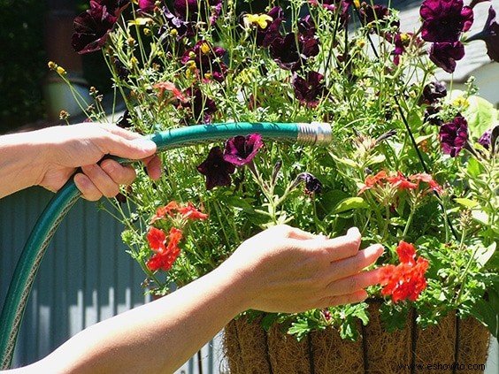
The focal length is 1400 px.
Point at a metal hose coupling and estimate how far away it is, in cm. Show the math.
Pixel: (314, 133)
Edges: (298, 133), (331, 134)
Apparent span = sqrt((331 - 298)^2 + (134 - 133)^2) = 33 px
True span ≈ 3.7 cm
Depth = focal length * true span / apparent span = 1400 * 3.7 / 33 = 157.0 cm
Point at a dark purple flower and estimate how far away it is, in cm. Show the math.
Pixel: (293, 50)
Edges: (271, 56), (318, 45)
Apparent span = sqrt((318 - 271)^2 + (56 - 45)^2) = 48 px
True span ≈ 6.1 cm
Depth = focal length * true span / apparent span = 1400 * 6.1 / 48 = 177.9 cm
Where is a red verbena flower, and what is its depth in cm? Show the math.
Pixel: (405, 275)
Edges: (396, 301), (413, 245)
Apparent span = sqrt((413 - 396)^2 + (301 - 245)^2) = 59 px
True span ≈ 6.5 cm
Depth = focal length * true span / apparent span = 1400 * 6.5 / 59 = 154.2 cm
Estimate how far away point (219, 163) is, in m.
1.721
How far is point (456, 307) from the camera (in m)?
1.615
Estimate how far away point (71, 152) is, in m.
1.641
